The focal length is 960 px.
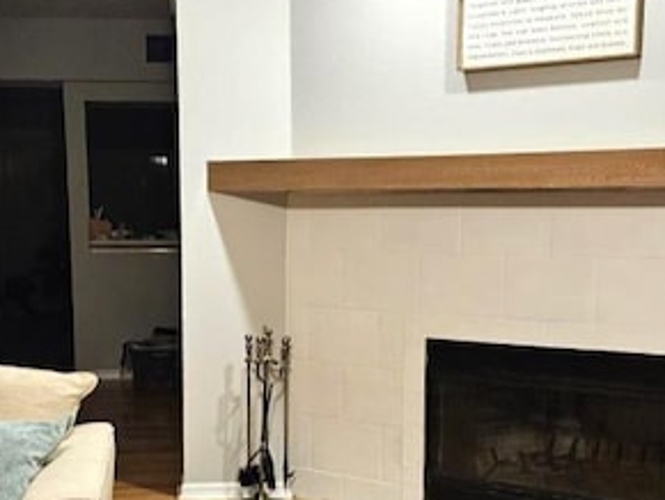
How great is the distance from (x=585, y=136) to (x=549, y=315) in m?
0.66

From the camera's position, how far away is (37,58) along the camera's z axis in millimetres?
6861

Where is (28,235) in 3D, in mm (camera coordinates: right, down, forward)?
(-2518, -122, 7865)

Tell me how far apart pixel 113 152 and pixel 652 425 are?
4.79 metres

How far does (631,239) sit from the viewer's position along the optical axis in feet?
11.3

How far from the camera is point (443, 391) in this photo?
12.7 ft

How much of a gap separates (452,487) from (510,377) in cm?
51

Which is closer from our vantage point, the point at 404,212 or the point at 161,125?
the point at 404,212

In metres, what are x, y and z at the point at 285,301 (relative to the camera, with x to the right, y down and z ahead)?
(-0.21, 0.23, 4.19)

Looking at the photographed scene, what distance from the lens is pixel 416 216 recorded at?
3875 millimetres

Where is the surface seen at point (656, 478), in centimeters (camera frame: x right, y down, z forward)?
(117, 83, 348)

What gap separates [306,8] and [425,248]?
1100 millimetres

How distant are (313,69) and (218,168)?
0.56 meters

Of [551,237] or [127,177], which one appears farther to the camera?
[127,177]

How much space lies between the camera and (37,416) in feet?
8.59

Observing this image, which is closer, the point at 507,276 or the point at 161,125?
the point at 507,276

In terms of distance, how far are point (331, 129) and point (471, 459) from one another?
1.46m

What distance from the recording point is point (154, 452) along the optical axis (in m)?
5.02

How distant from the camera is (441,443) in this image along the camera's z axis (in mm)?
3884

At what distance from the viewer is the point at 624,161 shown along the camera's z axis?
3260mm

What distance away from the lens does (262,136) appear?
13.3 ft
